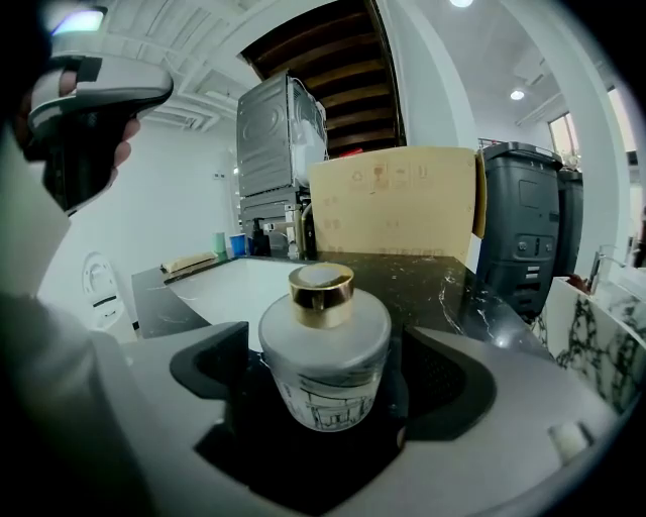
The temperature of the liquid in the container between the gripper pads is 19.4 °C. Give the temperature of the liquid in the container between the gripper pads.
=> 19.4 °C
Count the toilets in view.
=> There is one toilet in view.
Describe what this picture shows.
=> A wrist-mounted or hand-held gripper's wide-angle view shows a frosted bottle with a shiny gold cap between dark gripper pads, with a dark countertop, a cardboard box, a toilet and large dark bins in a white-walled room behind it.
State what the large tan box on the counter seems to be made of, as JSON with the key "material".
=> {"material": "cardboard"}
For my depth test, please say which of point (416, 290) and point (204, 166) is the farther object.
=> point (204, 166)
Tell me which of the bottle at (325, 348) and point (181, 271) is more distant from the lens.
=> point (181, 271)
